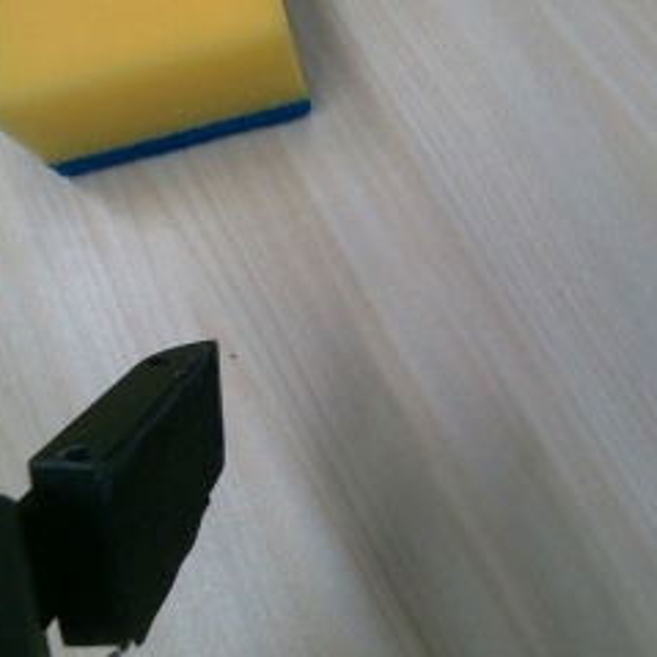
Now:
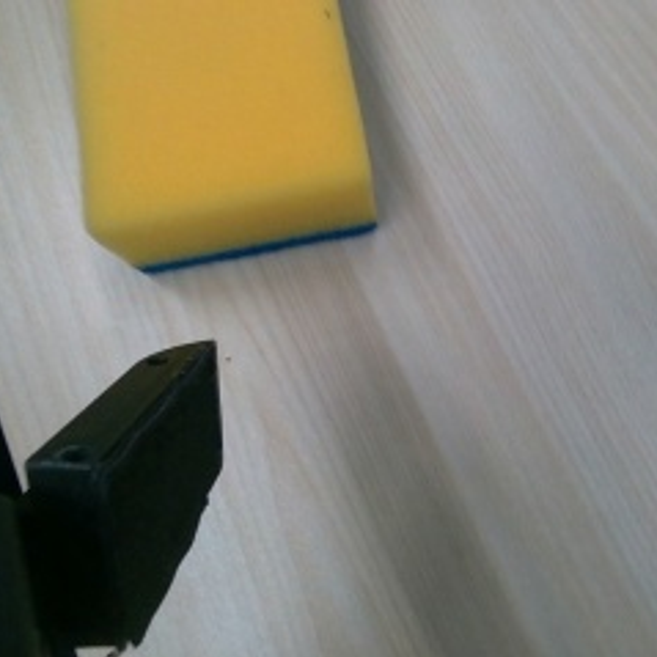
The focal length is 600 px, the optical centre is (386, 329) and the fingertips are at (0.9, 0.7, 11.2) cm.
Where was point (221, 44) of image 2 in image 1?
out of view
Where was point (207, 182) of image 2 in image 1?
[107, 47]
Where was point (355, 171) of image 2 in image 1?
[268, 21]
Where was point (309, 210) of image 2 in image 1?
[228, 82]
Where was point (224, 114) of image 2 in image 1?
out of view
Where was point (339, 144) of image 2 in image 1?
out of view
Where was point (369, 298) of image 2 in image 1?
[318, 204]
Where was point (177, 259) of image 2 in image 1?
[93, 153]
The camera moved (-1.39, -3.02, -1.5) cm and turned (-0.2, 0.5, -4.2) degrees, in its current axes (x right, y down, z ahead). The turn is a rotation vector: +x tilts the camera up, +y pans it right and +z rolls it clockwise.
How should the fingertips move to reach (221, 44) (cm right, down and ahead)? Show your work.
In image 1: out of view, so can't triangulate
Depth by eye ≈ 14.7 cm
Right of the camera = (x − centre x) × depth / focal length = (221 − 386) × 14.7 / 600 = -4.0 cm
Down from the camera = (y − centre y) × depth / focal length = (44 − 329) × 14.7 / 600 = -7.0 cm
From the fingertips = (right, down, depth) − fingertips = (-4.0, -7.0, 14.7) − (0.9, 0.7, 11.2) = (-4.9, -7.7, 3.5) cm
If I closed now, would that point be between the fingertips? no
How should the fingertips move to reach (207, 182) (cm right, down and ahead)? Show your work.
In image 1: (107, 47)
Lens distortion: small
Without the rotation = (107, 47) rotated by (0.2, -0.5, 4.2) degrees = (122, 23)
Parallax in y = 23 − 182 = -159 px
Pixels from centre = 23 − 329 = -306 px
Depth = (focal length × move down − pixels from centre × move ahead) / parallax = (600 × (-3.02) − (-306) × (-1.5)) / (-159) = (-1812 − 459) / (-159) = -2271 / (-159) = 14.3 cm
Right of the camera = (x − centre x) × depth / focal length = (207 − 386) × 14.3 / 600 = -4.3 cm
Down from the camera = (y − centre y) × depth / focal length = (182 − 329) × 14.3 / 600 = -3.5 cm
From the fingertips = (right, down, depth) − fingertips = (-4.3, -3.5, 14.3) − (0.9, 0.7, 11.2) = (-5.2, -4.2, 3.1) cm
If I closed now, would that point be between the fingertips? no
